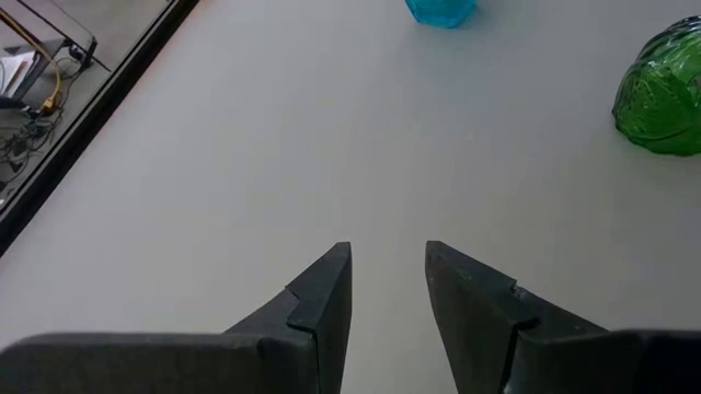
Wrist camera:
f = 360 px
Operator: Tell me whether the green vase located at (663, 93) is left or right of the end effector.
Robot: right
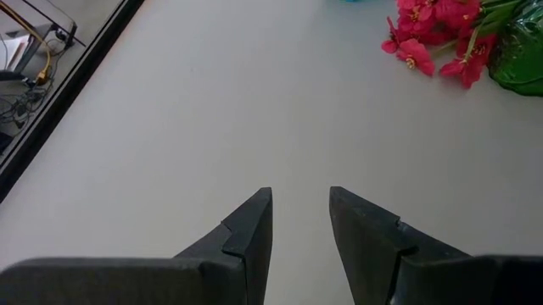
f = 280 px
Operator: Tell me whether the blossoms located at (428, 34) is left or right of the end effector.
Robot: right
